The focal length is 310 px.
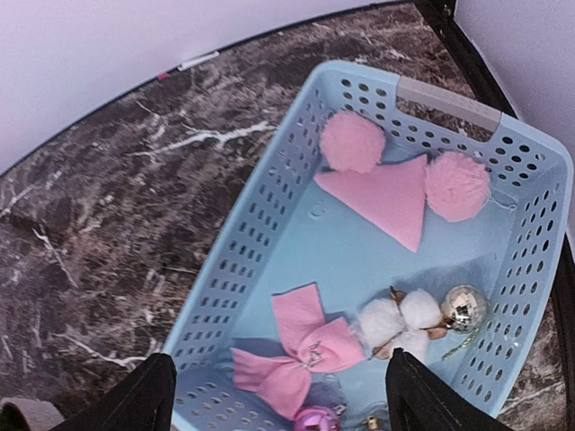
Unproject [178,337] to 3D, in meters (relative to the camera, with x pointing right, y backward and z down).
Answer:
(-0.068, -0.190, 0.082)

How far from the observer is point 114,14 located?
305 mm

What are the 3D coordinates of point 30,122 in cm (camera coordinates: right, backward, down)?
(-46.6, -42.9, -17.6)

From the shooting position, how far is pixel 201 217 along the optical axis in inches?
12.11

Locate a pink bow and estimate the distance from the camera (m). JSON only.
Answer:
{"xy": [301, 355], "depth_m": 0.228}

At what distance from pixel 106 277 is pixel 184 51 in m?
0.332

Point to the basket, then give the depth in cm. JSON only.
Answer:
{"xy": [270, 206], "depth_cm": 23.5}

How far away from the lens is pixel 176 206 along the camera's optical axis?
0.321 meters

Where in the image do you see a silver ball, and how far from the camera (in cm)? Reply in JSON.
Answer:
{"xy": [464, 308], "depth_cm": 18.8}

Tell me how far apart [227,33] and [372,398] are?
18.44 inches

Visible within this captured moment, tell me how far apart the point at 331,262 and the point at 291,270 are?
0.117 feet

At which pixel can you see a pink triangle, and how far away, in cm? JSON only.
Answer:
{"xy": [382, 192], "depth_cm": 25.1}

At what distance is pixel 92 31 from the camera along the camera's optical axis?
318 millimetres

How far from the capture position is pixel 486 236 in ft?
0.727

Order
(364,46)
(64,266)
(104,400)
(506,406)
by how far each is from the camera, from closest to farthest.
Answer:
1. (104,400)
2. (506,406)
3. (364,46)
4. (64,266)

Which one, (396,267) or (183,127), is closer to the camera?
(396,267)

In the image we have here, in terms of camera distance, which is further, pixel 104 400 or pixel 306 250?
pixel 306 250

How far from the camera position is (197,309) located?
0.199m

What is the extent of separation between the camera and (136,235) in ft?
1.069

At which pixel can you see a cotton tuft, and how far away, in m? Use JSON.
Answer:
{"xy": [395, 324], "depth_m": 0.209}

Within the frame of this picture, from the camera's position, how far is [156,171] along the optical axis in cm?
34.4

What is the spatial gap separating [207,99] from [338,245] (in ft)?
0.786
